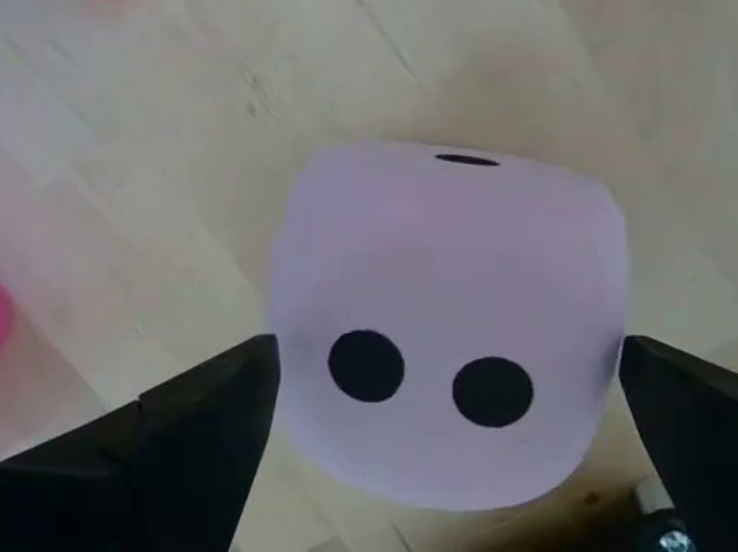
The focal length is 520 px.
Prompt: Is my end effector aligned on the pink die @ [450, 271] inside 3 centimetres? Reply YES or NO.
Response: YES

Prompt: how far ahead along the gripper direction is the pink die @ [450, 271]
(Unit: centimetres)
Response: 1.6 centimetres

